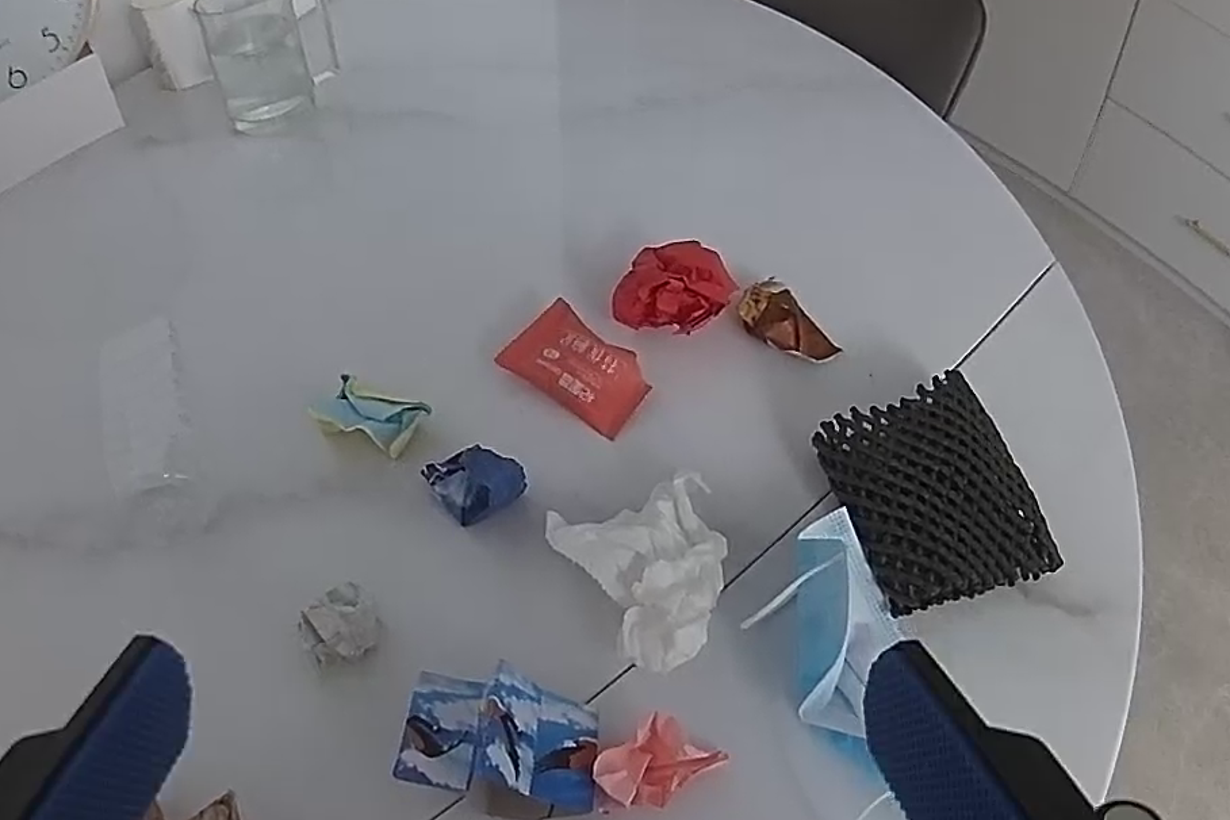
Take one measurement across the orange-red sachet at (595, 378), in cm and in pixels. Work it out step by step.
Actual size ~ 8.1 cm
Endpoints: (524, 327), (638, 410)
Size in the image = sqrt((638 - 524)**2 + (410 - 327)**2) = 141 px
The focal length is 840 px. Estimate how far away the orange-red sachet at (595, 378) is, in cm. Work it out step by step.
Distance from the camera = focal length * actual size / size in the image = 840 * 8.1 / 141 = 48.3 cm
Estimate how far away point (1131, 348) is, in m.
1.427
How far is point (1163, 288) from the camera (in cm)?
152.9
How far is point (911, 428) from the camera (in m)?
0.403
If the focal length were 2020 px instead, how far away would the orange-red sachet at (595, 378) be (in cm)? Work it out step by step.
Distance from the camera = focal length * actual size / size in the image = 2020 * 8.1 / 141 = 116.0 cm
